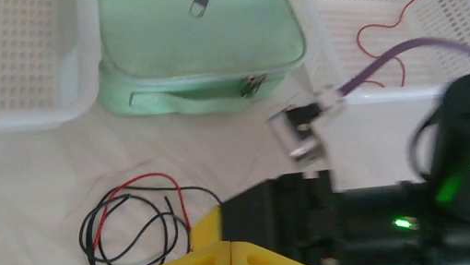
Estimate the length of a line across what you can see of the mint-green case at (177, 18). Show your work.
Physical span ≈ 23.5 cm
Edge pixels: (100, 23), (292, 12)
Apparent span = √((292 − 100)² + (23 − 12)²) = 192 px
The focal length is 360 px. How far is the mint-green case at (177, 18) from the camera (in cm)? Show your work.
Depth = focal length × physical span ÷ apparent span = 360 × 23.5 ÷ 192 = 44.1 cm
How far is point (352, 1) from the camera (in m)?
0.637
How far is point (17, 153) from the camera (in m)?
0.382
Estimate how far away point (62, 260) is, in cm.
35.5
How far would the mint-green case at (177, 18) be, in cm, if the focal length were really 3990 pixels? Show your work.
Depth = focal length × physical span ÷ apparent span = 3990 × 23.5 ÷ 192 = 488.4 cm
